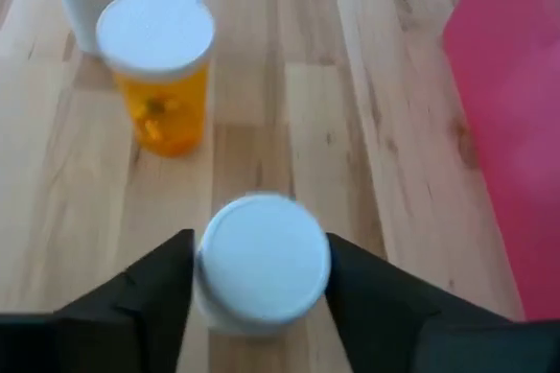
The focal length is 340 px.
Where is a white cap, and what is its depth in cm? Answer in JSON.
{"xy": [156, 32], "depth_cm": 12.8}
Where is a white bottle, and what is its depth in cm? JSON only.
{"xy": [84, 19], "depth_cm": 18.1}
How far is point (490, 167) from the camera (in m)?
0.18
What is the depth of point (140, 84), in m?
0.13
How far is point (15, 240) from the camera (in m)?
0.16
